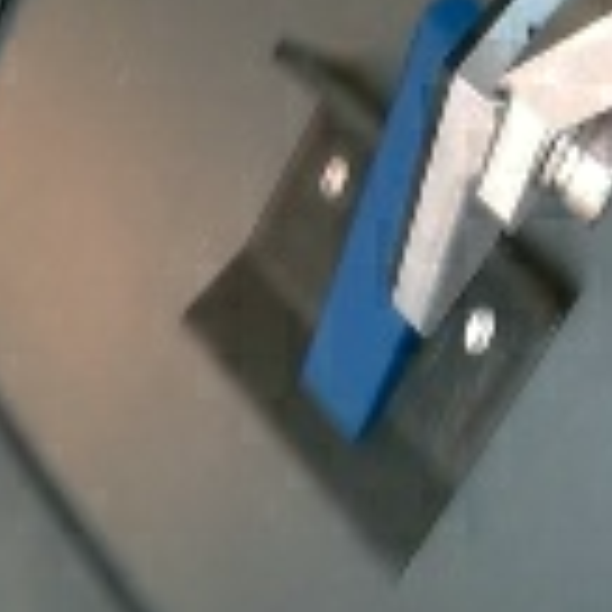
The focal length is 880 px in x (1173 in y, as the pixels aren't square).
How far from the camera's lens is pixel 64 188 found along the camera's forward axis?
1.445 feet

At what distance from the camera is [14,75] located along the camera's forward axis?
17.57 inches

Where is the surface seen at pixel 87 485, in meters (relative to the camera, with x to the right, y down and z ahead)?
(-0.114, 0.070, 0.449)

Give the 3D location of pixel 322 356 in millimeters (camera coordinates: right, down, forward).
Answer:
(6, 15, 361)

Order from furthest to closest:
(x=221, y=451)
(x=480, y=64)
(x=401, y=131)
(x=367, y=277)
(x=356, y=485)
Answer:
1. (x=221, y=451)
2. (x=356, y=485)
3. (x=367, y=277)
4. (x=401, y=131)
5. (x=480, y=64)

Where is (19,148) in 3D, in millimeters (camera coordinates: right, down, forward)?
(-152, -63, 449)

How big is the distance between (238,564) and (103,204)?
0.147m

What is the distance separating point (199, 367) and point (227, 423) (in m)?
0.024

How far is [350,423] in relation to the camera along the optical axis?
36.6 cm

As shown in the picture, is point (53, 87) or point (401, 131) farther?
point (53, 87)

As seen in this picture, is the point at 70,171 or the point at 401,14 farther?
the point at 70,171

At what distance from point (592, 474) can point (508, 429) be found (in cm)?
3.3

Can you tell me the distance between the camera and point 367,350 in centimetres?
34.1

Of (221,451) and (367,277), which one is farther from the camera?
(221,451)

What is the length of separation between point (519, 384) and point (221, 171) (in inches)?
5.84

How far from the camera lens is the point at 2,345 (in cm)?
46.3

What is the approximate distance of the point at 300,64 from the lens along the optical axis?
0.319m

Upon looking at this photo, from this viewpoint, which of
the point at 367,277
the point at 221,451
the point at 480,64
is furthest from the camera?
the point at 221,451

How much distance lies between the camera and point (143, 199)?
0.425 metres

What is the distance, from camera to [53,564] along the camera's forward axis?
43.8cm

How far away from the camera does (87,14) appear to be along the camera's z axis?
0.428 m

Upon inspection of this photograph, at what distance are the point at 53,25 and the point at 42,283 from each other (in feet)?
0.334
